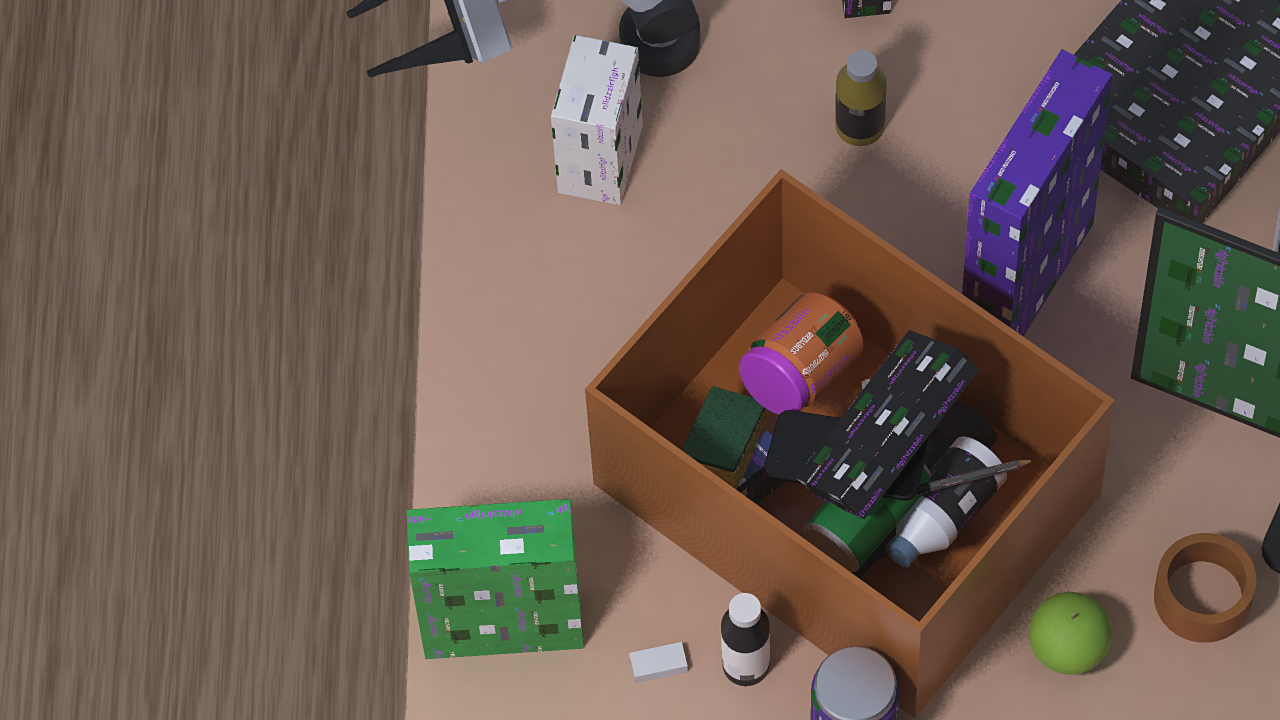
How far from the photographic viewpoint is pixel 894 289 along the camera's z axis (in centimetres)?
455.1

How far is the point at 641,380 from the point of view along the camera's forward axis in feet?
14.897

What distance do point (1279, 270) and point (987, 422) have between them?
46.5cm

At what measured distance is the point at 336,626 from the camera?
5399mm

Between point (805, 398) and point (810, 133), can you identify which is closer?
point (805, 398)

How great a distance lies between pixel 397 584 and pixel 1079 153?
48.97 inches

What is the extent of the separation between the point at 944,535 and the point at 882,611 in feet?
0.564

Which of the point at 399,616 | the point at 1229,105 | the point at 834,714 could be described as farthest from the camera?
the point at 399,616

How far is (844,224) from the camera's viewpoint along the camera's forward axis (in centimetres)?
451.3

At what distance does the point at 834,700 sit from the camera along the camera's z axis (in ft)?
14.410

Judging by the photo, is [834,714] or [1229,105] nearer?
[834,714]

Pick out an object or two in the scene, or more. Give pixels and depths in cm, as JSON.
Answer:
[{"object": "block", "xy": [658, 662], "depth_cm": 453.3}, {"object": "bottle", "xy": [860, 100], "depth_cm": 470.7}]

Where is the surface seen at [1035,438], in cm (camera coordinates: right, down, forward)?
(38.8, 7.7, 459.7)

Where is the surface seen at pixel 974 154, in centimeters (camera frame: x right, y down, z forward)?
(34.1, -21.0, 478.2)

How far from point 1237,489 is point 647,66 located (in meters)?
0.749

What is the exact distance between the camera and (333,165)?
5.660 meters

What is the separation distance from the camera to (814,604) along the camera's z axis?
446.2 centimetres

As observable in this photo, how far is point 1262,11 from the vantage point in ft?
15.681
